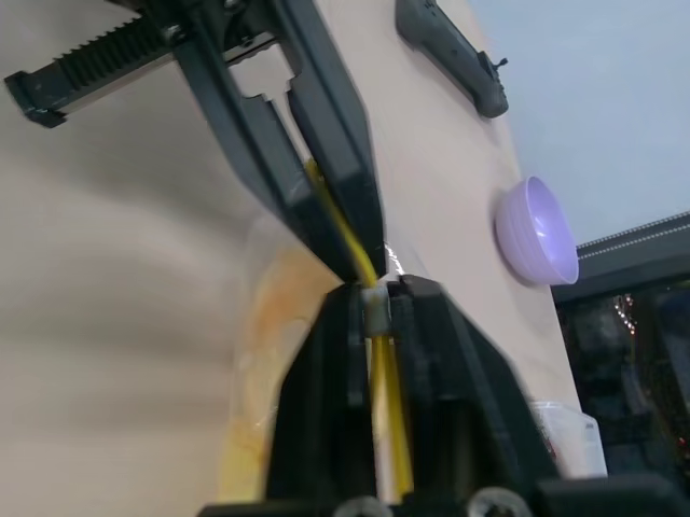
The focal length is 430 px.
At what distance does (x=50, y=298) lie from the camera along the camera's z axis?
156 mm

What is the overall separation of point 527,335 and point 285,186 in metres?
0.466

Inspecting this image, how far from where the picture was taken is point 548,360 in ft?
1.670

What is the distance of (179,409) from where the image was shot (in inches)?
7.05

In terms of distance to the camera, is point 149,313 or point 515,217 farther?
point 515,217

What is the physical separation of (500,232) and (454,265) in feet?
0.335

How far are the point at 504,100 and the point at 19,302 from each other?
1.816 ft

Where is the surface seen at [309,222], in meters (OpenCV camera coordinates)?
(-0.006, -0.008, 0.094)

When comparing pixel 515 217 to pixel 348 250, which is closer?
pixel 348 250

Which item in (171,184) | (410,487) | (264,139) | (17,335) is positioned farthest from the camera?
(171,184)

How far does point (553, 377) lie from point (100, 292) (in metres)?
0.506

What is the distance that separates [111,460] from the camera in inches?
6.19

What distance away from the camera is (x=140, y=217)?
0.619 feet

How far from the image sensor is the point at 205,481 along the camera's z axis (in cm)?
17.8

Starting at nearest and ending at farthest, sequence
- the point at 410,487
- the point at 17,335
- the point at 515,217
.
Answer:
the point at 410,487
the point at 17,335
the point at 515,217

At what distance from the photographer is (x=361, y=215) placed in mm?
96

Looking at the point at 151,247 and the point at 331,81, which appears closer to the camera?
the point at 331,81

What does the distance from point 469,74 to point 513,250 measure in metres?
0.212

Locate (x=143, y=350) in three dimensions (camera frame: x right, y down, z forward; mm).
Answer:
(-80, 38, 175)

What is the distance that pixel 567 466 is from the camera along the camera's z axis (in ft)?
1.375

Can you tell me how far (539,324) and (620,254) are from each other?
10.79 inches

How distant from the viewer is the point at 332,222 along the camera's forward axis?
0.313ft

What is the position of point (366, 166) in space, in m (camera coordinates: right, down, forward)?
(0.006, -0.020, 0.094)
